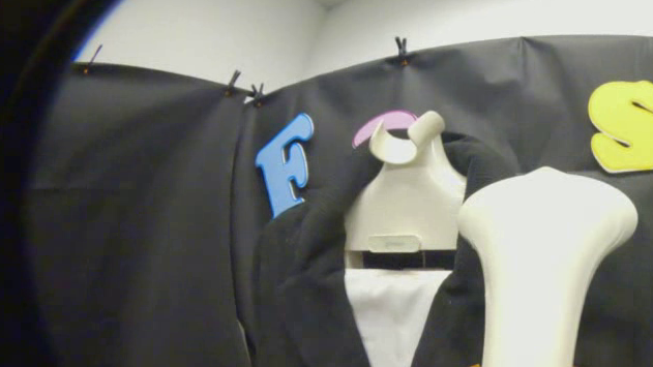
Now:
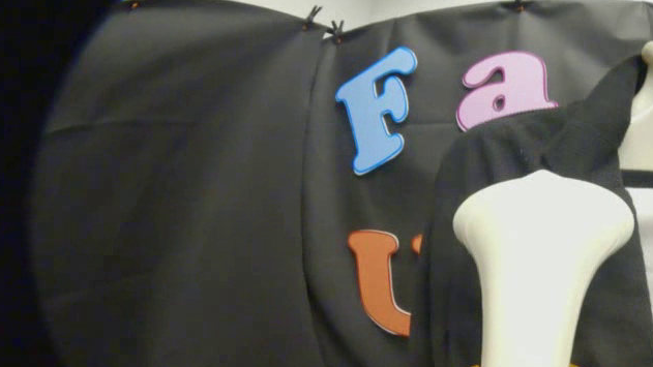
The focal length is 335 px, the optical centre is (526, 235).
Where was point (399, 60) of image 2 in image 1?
[300, 126]
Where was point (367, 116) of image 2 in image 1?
[279, 181]
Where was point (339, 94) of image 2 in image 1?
[258, 159]
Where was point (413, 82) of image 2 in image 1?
[312, 147]
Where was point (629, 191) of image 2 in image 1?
[345, 273]
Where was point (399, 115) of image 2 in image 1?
[302, 180]
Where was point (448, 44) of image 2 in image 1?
[341, 107]
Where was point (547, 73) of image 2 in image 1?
hidden
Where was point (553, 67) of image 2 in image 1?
hidden
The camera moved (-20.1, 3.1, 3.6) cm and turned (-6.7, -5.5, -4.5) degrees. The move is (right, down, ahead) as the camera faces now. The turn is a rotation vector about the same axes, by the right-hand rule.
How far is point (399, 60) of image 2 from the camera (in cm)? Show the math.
Same point in image 1: (300, 126)
Lens distortion: too large to triangulate
Estimated depth: about 71.3 cm
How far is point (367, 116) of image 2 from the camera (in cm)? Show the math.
Same point in image 1: (279, 181)
Lens distortion: too large to triangulate
Estimated depth: about 73.7 cm
